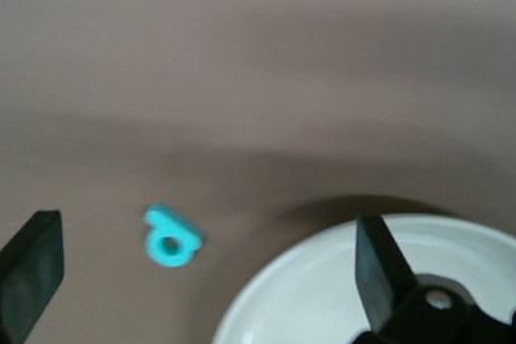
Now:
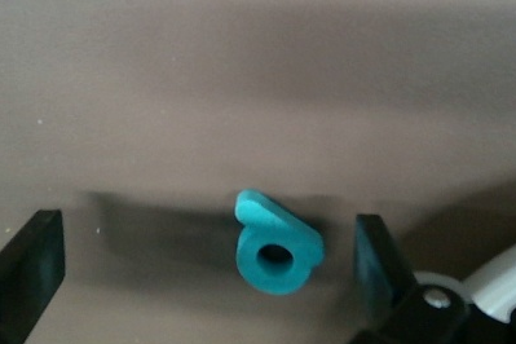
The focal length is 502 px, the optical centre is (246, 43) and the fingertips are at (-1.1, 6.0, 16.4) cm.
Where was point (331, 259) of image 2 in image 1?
[208, 246]
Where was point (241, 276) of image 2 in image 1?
[147, 255]
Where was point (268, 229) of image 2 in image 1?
[167, 228]
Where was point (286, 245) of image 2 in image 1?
[178, 237]
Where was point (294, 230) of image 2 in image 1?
[185, 229]
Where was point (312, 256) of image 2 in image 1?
[194, 244]
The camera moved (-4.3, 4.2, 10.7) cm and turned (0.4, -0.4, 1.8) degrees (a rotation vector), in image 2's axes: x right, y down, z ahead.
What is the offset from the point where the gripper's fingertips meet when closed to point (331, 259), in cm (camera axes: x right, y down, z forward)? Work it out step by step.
Same point in image 1: (208, 246)
Lens distortion: small
Corrected for the turn = (208, 246) rotated by (-0.4, 0.4, -1.8) degrees = (218, 251)
Disparity in x = 218 - 331 = -113 px
Pixels from centre = 218 - 246 = -28 px
Depth = (focal length * move right - pixels from centre * move ahead) / disparity = (502 * (-4.3) - (-28) * 10.7) / (-113) = (-2158.6 - (-299.6)) / (-113) = -1859 / (-113) = 16.5 cm
Right of the camera = (x - centre x) * depth / focal length = (331 - 246) * 16.5 / 502 = 2.8 cm
Down from the camera = (y - centre y) * depth / focal length = (259 - 43) * 16.5 / 502 = 7.1 cm
From the fingertips = (right, down, depth) - fingertips = (2.8, 7.1, 16.5) - (-1.1, 6.0, 16.4) = (3.9, 1.1, 0.1) cm
Between the fingers? maybe
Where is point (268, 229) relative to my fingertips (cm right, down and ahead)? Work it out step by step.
Same point in image 1: (167, 228)
Lens distortion: small
Corrected for the turn = (167, 228) rotated by (-0.4, 0.4, -1.8) degrees = (176, 234)
Disparity in x = 176 - 268 = -92 px
Pixels from centre = 176 - 246 = -70 px
Depth = (focal length * move right - pixels from centre * move ahead) / disparity = (502 * (-4.3) - (-70) * 10.7) / (-92) = (-2158.6 - (-749)) / (-92) = -1409.6 / (-92) = 15.3 cm
Right of the camera = (x - centre x) * depth / focal length = (268 - 246) * 15.3 / 502 = 0.7 cm
Down from the camera = (y - centre y) * depth / focal length = (229 - 43) * 15.3 / 502 = 5.7 cm
From the fingertips = (right, down, depth) - fingertips = (0.7, 5.7, 15.3) - (-1.1, 6.0, 16.4) = (1.8, -0.3, -1.1) cm
Between the fingers? yes
